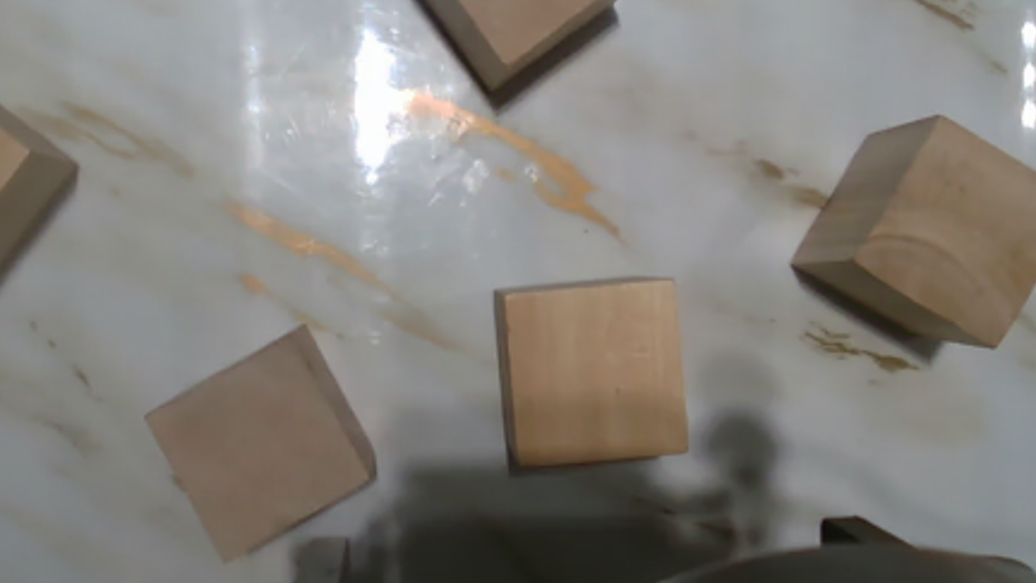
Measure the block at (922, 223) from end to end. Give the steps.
Actual span: about 7.9 cm
Endpoints: (842, 175), (1031, 289)
Span in pixels = sqrt((1031 - 842)^2 + (289 - 175)^2) = 221 px
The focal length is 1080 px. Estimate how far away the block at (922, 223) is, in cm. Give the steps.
Depth = focal length * actual span / span in pixels = 1080 * 7.9 / 221 = 38.6 cm
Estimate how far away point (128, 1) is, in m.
0.424
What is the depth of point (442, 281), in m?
0.426
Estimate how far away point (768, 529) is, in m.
0.428
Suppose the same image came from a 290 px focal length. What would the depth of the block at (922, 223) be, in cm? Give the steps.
Depth = focal length * actual span / span in pixels = 290 * 7.9 / 221 = 10.4 cm
